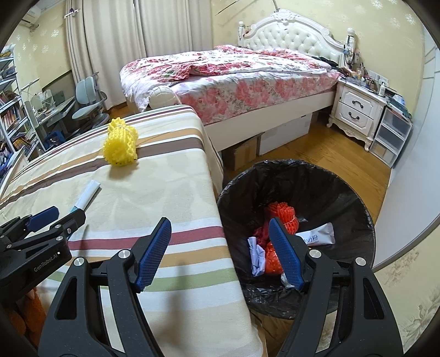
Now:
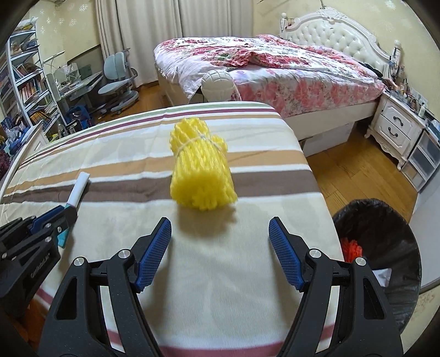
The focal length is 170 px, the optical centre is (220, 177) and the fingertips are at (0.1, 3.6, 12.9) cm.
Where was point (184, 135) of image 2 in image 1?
[112, 127]
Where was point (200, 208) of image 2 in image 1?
[116, 161]
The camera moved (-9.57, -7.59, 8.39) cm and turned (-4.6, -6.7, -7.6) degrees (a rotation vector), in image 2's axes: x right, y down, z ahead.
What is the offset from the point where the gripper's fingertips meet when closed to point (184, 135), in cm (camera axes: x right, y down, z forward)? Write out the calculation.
Match in image 1: (112, 127)
Lens distortion: too large to triangulate
Estimated depth ≈ 13.0 cm
Right of the camera ≈ -2.9 cm
Down from the camera ≈ -3.3 cm
Offset = (right, down, depth) - fingertips = (-2.9, -3.3, 13.0) - (0.1, 3.6, 12.9) = (-3.0, -6.9, 0.1) cm
Would closing now pinch that exact spot? no
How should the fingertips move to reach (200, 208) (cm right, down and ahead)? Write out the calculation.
Match in image 1: (116, 161)
Lens distortion: too large to triangulate
Estimated depth ≈ 12.3 cm
Right of the camera = (x - centre x) · depth / focal length = (200 - 220) · 12.3 / 170 = -1.4 cm
Down from the camera = (y - centre y) · depth / focal length = (208 - 177) · 12.3 / 170 = 2.2 cm
Offset = (right, down, depth) - fingertips = (-1.4, 2.2, 12.3) - (0.1, 3.6, 12.9) = (-1.5, -1.4, -0.6) cm
Would closing now pinch that exact spot? maybe
